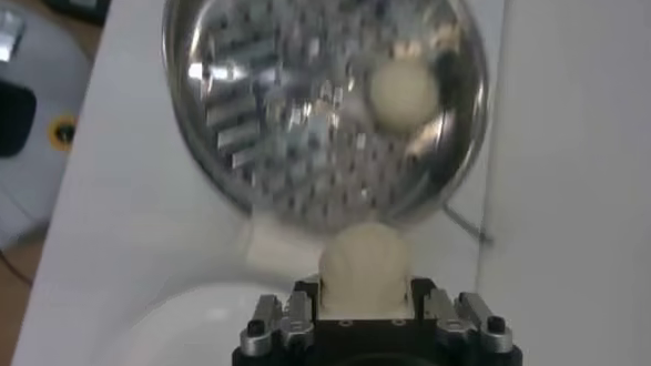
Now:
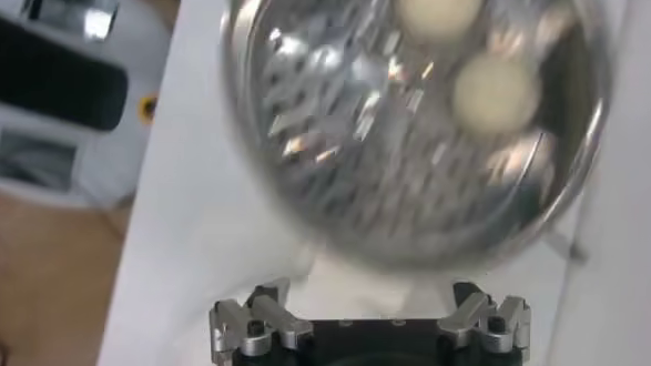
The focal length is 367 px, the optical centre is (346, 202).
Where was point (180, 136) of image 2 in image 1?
[107, 147]
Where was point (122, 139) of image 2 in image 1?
[28, 165]
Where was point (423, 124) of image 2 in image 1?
[344, 124]
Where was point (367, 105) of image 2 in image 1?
[294, 110]
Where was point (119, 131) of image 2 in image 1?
[23, 156]
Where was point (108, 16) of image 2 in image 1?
[11, 35]
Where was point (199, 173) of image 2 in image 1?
[128, 183]
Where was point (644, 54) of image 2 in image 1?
[518, 78]
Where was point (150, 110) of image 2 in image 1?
[64, 134]
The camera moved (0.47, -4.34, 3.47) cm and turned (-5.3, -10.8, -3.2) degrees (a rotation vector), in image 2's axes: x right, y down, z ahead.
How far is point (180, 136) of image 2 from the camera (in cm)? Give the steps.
Match in image 1: (107, 147)
Lens distortion: small
Corrected for the turn = (107, 147) rotated by (5.3, 10.8, 3.2) degrees = (196, 108)
Disparity in y = 108 - 136 = -28 px
Pixels from centre = 108 - 202 = -94 px
Depth = (focal length · move down - pixels from centre · move ahead) / disparity = (367 · (-4.34) - (-94) · 3.47) / (-28) = (-1592.78 - (-326.18)) / (-28) = -1266.6 / (-28) = 45.2 cm
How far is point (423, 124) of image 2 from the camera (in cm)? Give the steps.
Match in image 1: (344, 124)
Lens distortion: small
Corrected for the turn = (344, 124) rotated by (5.3, 10.8, 3.2) degrees = (420, 88)
Disparity in y = 88 - 124 = -36 px
Pixels from centre = 88 - 202 = -114 px
Depth = (focal length · move down - pixels from centre · move ahead) / disparity = (367 · (-4.34) - (-114) · 3.47) / (-36) = (-1592.78 - (-395.58)) / (-36) = -1197.2 / (-36) = 33.3 cm
